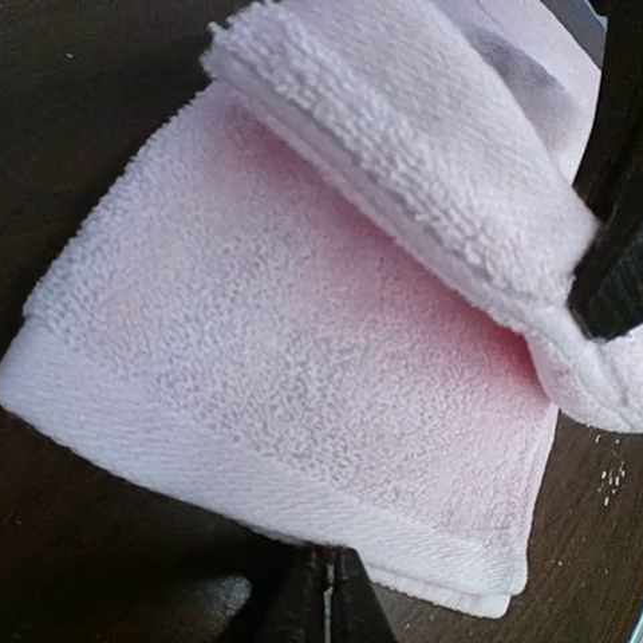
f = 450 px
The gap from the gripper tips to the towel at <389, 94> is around 3.7 inches.
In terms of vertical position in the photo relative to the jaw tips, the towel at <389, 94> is further up.
